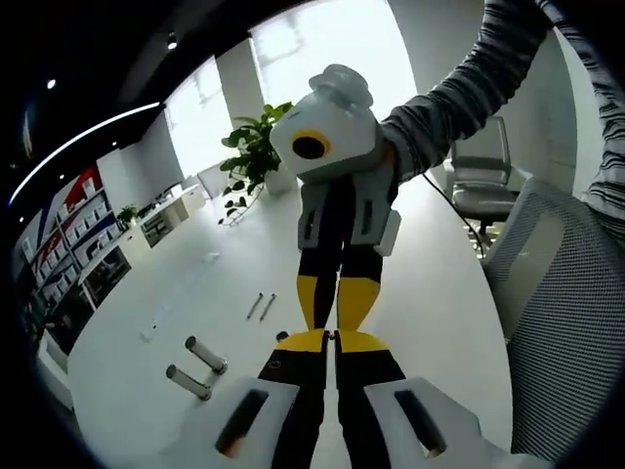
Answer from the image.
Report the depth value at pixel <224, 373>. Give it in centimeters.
20.7cm
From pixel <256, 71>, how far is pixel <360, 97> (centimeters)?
285.1cm
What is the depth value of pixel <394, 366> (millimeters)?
69mm
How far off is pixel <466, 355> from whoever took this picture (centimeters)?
16.1cm
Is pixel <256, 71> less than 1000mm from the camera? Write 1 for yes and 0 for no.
0
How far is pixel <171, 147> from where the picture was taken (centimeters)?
302.5cm
